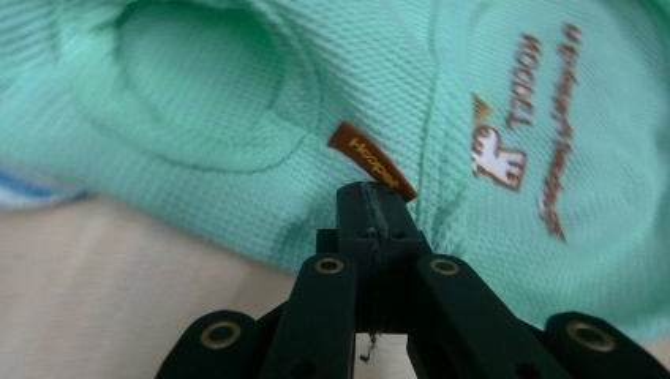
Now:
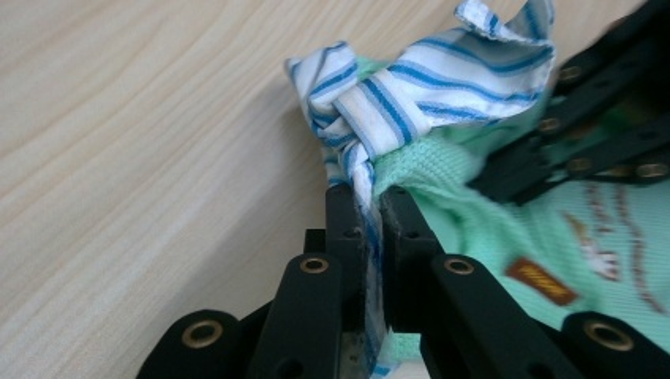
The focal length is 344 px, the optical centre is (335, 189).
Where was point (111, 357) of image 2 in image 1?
out of view
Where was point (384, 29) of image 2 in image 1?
out of view
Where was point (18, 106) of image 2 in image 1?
out of view
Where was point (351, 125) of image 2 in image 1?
out of view
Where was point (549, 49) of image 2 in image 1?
out of view
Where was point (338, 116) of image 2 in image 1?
out of view
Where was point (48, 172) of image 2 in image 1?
out of view
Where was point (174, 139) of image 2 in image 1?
out of view
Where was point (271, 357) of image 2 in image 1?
on the gripper
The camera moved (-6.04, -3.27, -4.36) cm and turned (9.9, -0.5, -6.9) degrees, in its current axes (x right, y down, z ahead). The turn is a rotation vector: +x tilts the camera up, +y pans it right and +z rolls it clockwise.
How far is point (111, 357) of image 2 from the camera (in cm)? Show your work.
Same point in image 1: out of view, so can't triangulate
Depth by eye ≈ 12.6 cm
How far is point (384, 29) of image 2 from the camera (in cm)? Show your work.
Same point in image 1: out of view, so can't triangulate
Depth by eye ≈ 21.4 cm
